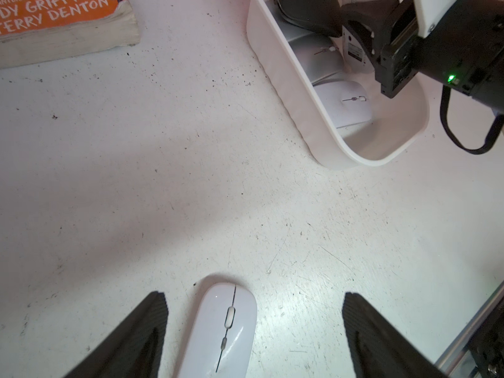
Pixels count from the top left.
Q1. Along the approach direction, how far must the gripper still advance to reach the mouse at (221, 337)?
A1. Around 1.7 in

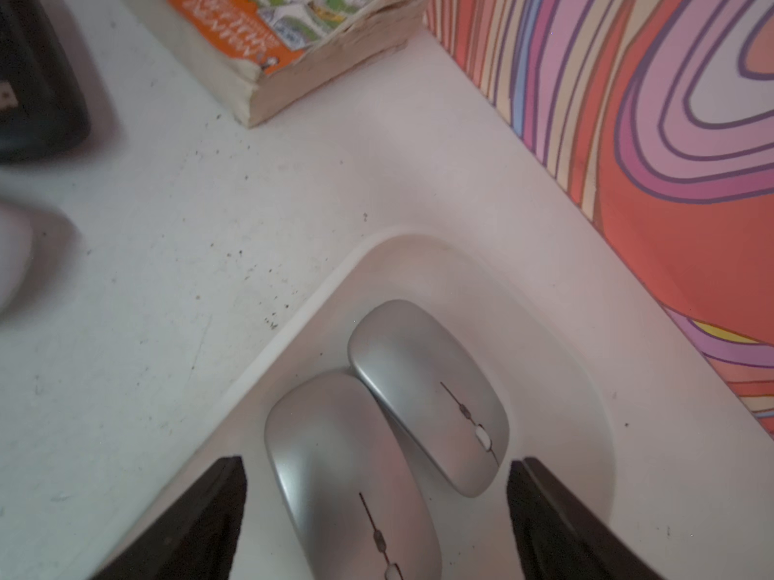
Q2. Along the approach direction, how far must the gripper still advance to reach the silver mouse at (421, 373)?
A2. Around 3.2 in

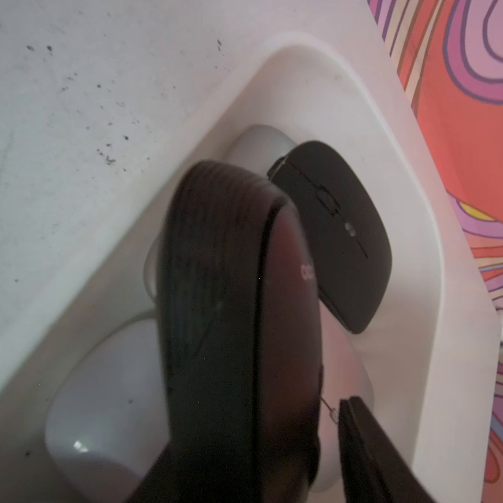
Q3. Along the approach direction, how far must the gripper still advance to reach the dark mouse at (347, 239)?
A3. Around 2.7 in

